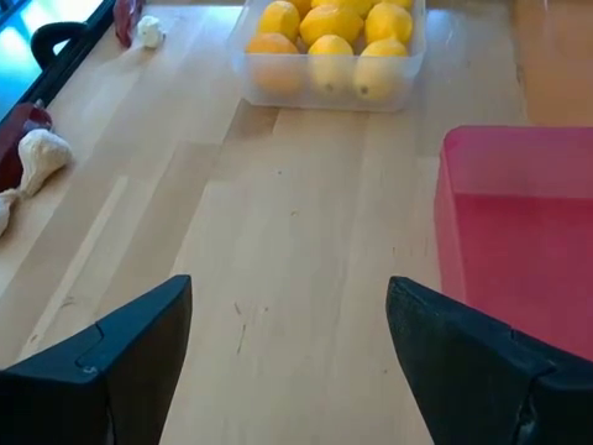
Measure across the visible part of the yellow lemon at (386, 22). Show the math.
Actual size ≈ 4.7 cm
Edge pixels: (366, 22), (411, 24)
Size in the image = √((411 − 366)² + (24 − 22)²) = 45 px
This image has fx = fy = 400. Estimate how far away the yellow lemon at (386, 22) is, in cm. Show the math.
Distance from the camera = focal length × actual size / size in the image = 400 × 4.7 / 45 = 41.8 cm
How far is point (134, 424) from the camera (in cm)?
7.2
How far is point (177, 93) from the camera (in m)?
0.47
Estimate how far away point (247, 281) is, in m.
0.32
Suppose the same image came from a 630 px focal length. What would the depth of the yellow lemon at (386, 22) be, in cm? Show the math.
Distance from the camera = focal length × actual size / size in the image = 630 × 4.7 / 45 = 65.8 cm
